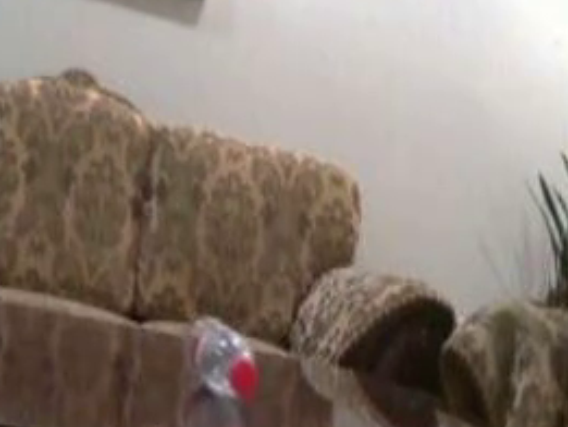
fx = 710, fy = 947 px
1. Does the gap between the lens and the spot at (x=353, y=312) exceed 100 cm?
Yes
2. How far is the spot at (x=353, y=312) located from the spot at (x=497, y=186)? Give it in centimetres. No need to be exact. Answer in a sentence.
The distance of the spot at (x=353, y=312) from the spot at (x=497, y=186) is about 131 cm.
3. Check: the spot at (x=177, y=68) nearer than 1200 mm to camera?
No
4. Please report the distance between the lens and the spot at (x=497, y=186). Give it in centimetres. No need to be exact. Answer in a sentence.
The spot at (x=497, y=186) appears at a camera distance of 304 cm.
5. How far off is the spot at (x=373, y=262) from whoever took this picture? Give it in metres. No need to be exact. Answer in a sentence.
The distance between the lens and the spot at (x=373, y=262) is 2.88 m.
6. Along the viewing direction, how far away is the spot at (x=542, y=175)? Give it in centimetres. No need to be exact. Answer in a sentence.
The distance from the camera to the spot at (x=542, y=175) is 308 cm.
